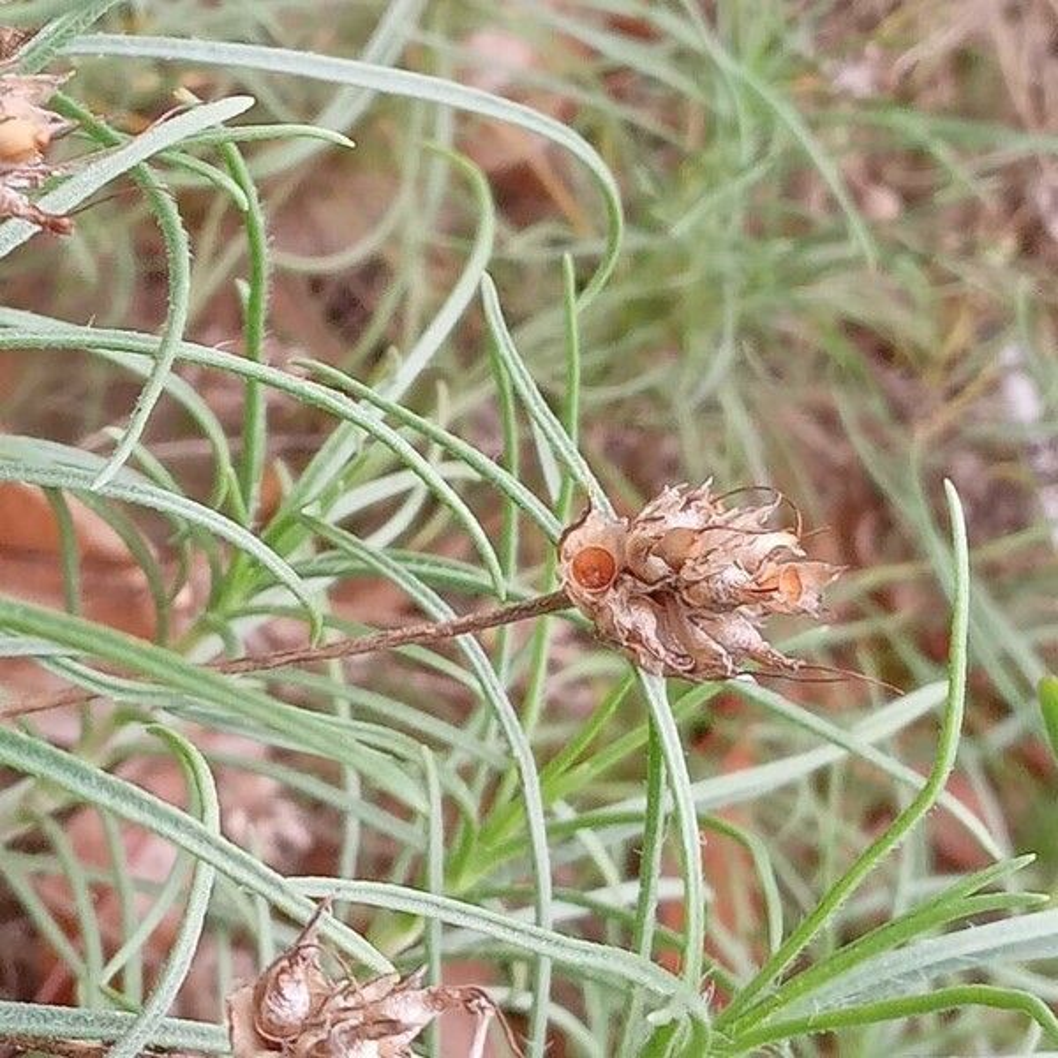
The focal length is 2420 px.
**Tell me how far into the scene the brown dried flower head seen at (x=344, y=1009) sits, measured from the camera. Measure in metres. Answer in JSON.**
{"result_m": 0.103}

